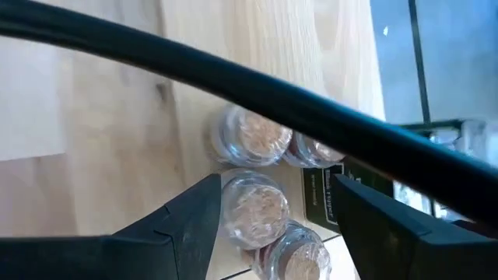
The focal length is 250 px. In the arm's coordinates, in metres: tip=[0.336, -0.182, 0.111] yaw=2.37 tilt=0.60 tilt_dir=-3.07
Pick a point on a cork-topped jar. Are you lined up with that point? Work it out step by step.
Cork-topped jar: pixel (247, 141)
Spot straight below the gripper: (258, 180)
Error right in the image ≈ -0.005 m
Error up in the image ≈ 0.020 m
Image right, in the arm's axes = (cos(yaw), sin(yaw)) = (cos(2.37), sin(2.37)) = (-0.717, 0.697)
Image up, in the arm's axes = (-sin(yaw), cos(yaw)) = (-0.697, -0.717)
Move = error right * image right + error up * image up = -0.005 * (-0.717, 0.697) + 0.020 * (-0.697, -0.717) = (-0.010, -0.018) m
Target = tip + move = (0.336, -0.182) + (-0.010, -0.018) = (0.326, -0.200) m
Distance to move = sqrt((-0.010)^2 + (-0.018)^2) = 0.021 m
Lined up (within 0.02 m)? 0.021 >= 0.02, so no
